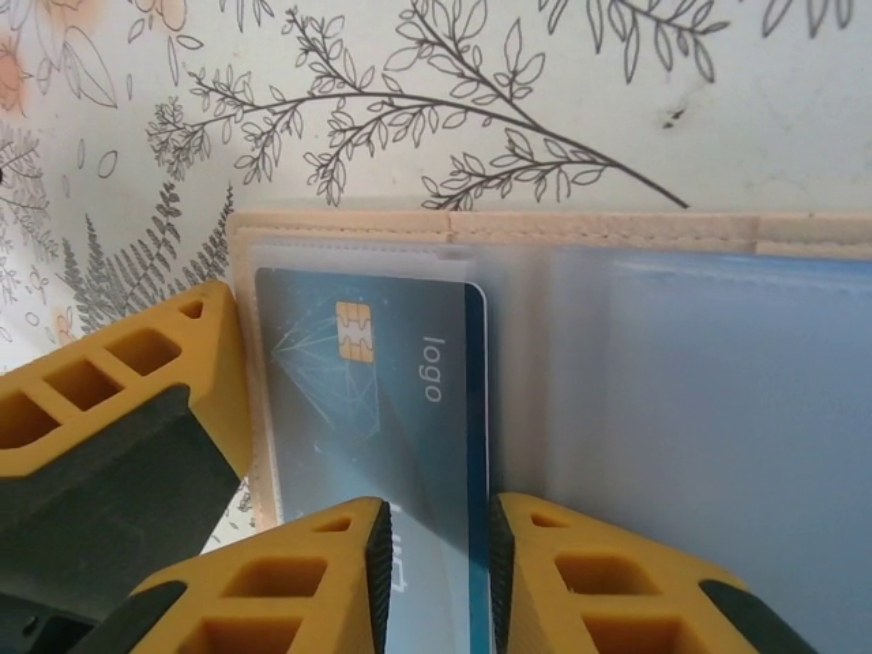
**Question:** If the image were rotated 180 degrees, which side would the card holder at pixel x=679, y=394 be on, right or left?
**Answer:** Left

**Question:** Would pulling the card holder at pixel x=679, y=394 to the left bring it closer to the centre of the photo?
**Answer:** Yes

